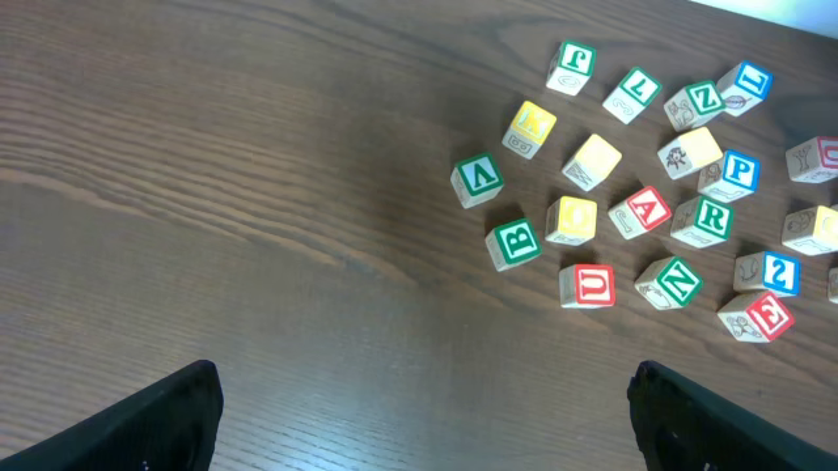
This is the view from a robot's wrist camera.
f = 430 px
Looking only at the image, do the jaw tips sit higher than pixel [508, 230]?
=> no
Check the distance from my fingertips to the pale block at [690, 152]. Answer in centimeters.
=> 35.7 centimeters
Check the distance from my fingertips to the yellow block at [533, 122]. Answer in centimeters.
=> 29.6 centimeters
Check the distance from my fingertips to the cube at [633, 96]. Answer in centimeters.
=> 35.7 centimeters
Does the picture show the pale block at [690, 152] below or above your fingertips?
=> above
